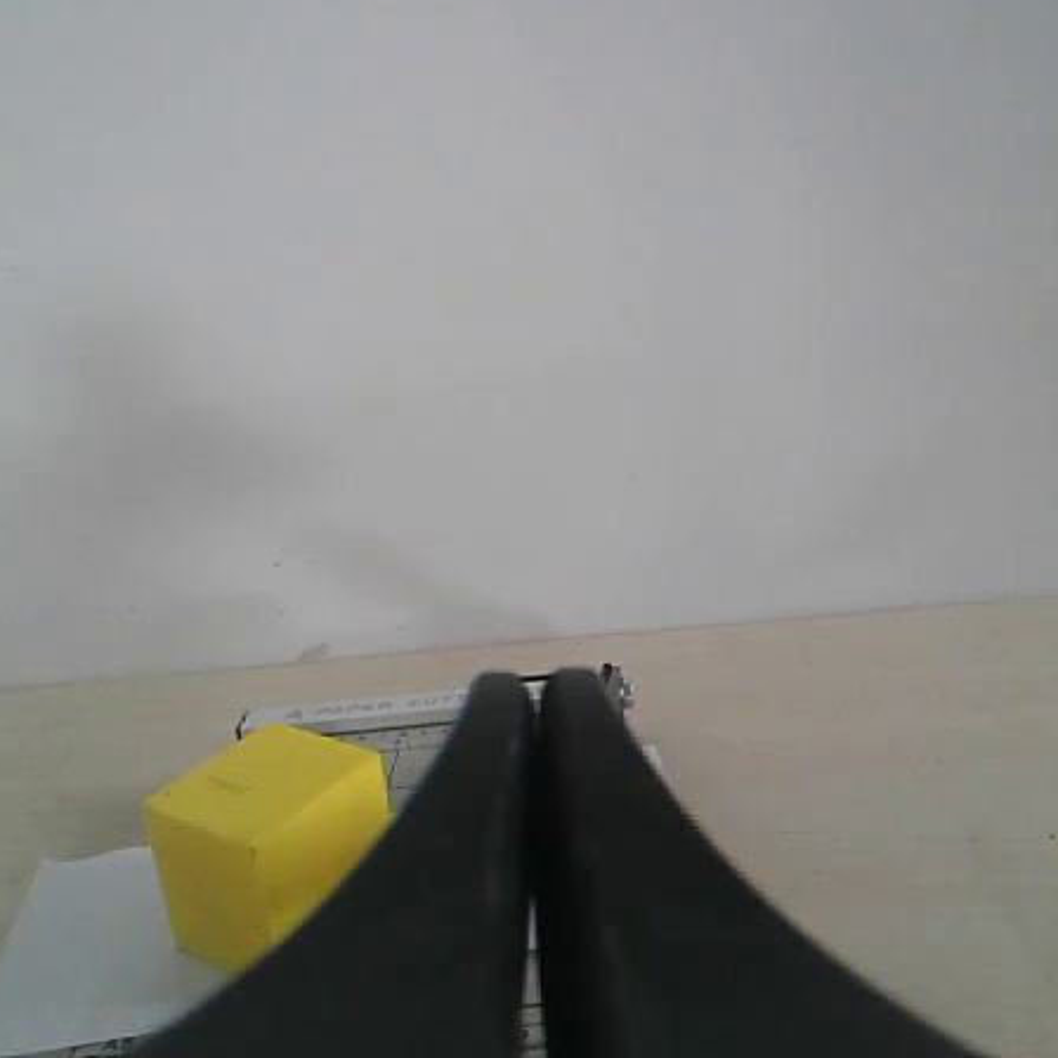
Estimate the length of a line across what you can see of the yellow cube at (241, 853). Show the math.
Physical span ~ 9.0 cm
Edges: (166, 900), (380, 767)
Span in the image = sqrt((380 - 166)**2 + (900 - 767)**2) = 252 px
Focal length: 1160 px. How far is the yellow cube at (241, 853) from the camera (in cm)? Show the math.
Depth = focal length * physical span / span in the image = 1160 * 9.0 / 252 = 41.4 cm
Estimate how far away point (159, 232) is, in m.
0.665
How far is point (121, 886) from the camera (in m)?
0.472
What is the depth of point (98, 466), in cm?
71.1
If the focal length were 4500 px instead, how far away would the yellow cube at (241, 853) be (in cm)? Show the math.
Depth = focal length * physical span / span in the image = 4500 * 9.0 / 252 = 160.7 cm
